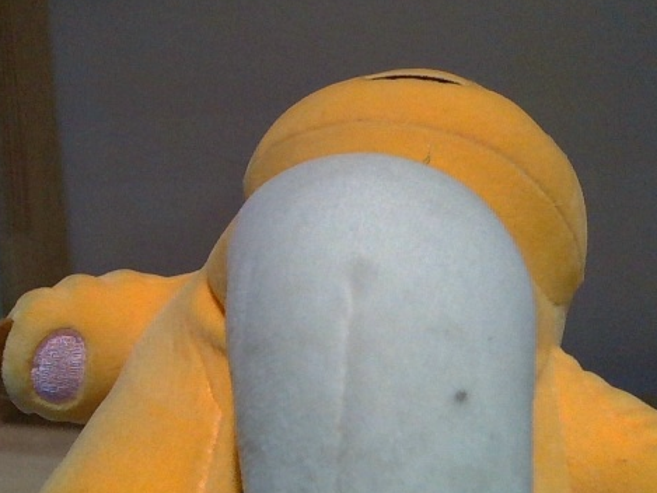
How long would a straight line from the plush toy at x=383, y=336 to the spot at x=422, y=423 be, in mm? That's roughly 11 millimeters.
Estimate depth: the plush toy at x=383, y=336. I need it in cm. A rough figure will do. Approximately 7 centimeters.
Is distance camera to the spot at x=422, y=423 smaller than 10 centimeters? yes
